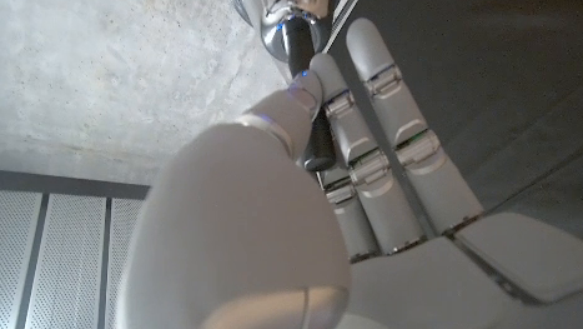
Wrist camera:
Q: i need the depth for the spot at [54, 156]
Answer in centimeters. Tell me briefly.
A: Close to 118.0 centimeters.
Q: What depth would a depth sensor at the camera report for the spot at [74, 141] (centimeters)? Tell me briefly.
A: About 115.4 centimeters from the camera.
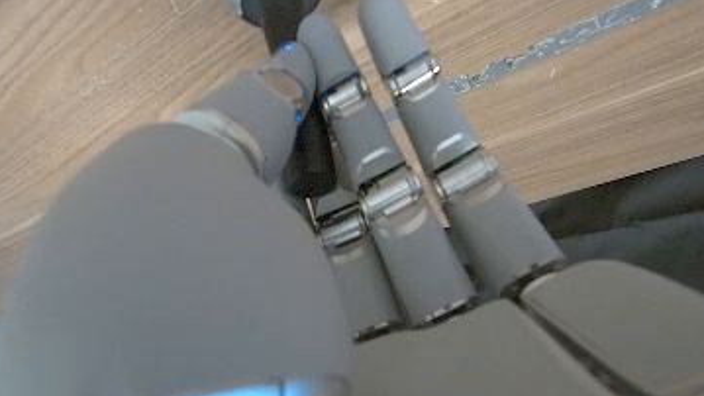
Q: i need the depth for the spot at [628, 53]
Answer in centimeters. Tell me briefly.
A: Close to 31.7 centimeters.
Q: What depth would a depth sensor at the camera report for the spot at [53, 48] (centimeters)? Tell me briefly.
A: About 23.9 centimeters from the camera.
